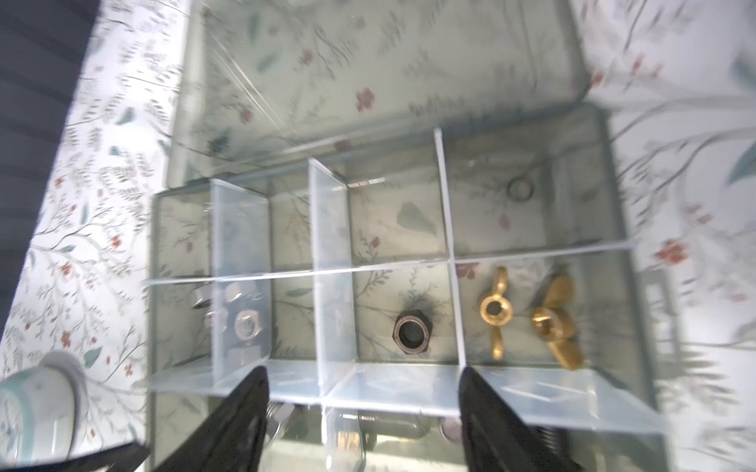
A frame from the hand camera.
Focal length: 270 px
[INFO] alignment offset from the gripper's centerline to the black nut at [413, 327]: right by 0.03 m and down by 0.05 m
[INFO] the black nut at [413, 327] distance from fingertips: 0.09 m
